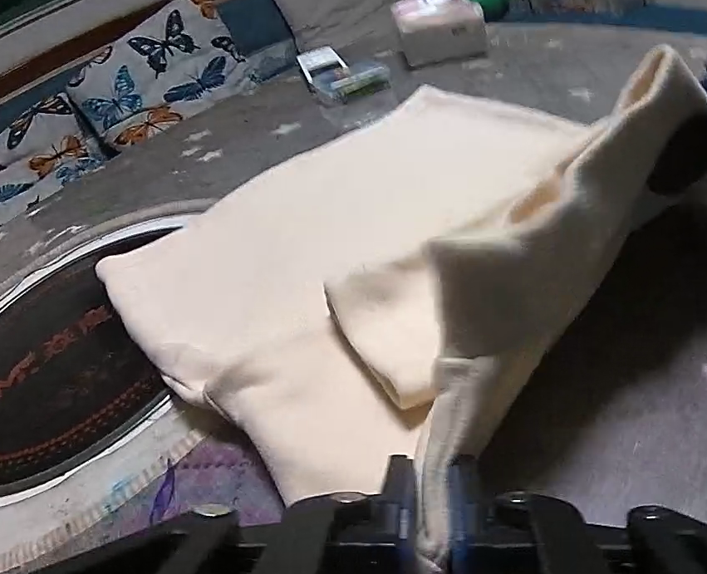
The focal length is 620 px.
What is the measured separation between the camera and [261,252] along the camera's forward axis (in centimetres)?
33.9

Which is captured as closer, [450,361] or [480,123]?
[450,361]

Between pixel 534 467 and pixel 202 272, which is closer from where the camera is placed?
pixel 534 467

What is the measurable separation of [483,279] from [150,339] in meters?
0.19

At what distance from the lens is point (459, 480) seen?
0.13m

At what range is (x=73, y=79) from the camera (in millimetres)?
1865

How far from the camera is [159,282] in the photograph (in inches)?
13.50

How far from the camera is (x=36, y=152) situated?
175.0 centimetres

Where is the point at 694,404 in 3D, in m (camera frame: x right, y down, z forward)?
(0.110, 0.038, 0.176)

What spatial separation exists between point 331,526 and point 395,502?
20 millimetres

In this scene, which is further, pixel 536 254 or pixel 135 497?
pixel 135 497

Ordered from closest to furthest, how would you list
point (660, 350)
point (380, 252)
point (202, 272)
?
point (660, 350)
point (380, 252)
point (202, 272)

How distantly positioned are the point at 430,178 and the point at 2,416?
10.94 inches

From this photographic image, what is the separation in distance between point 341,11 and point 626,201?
94.15 inches

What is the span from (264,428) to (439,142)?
9.91 inches

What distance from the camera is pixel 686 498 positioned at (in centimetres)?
15.0

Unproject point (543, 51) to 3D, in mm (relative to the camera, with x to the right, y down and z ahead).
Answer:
(182, -237, 562)

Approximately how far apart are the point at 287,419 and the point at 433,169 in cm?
20.8

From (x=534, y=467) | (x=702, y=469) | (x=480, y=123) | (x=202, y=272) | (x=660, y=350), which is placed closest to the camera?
(x=702, y=469)

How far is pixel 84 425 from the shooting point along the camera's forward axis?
0.27m

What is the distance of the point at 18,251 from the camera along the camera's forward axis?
50.4 cm

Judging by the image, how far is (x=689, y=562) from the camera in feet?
0.23

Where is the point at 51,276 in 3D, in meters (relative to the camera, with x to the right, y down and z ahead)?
(-0.230, -0.011, 0.430)
